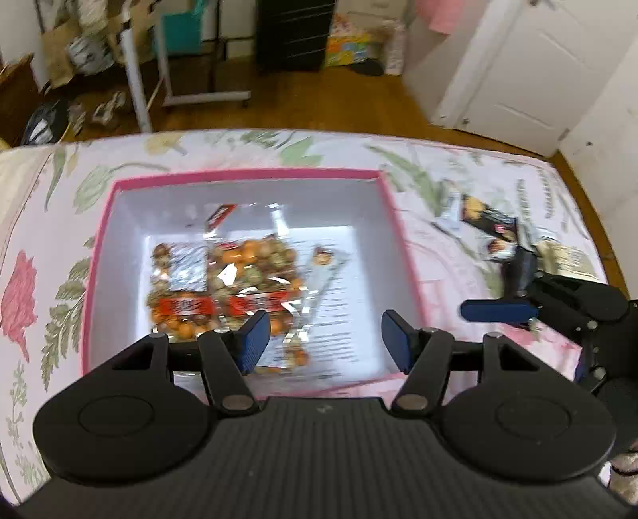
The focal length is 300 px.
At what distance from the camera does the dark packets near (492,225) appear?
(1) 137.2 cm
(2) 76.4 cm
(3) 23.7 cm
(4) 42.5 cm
(4) 42.5 cm
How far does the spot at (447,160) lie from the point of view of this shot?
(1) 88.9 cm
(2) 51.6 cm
(2) 51.6 cm
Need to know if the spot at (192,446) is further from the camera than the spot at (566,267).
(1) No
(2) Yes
(1) No
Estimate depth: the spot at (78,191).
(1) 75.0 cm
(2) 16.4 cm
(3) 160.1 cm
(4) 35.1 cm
(4) 35.1 cm
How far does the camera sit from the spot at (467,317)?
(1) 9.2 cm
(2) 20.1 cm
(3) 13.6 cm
(2) 20.1 cm
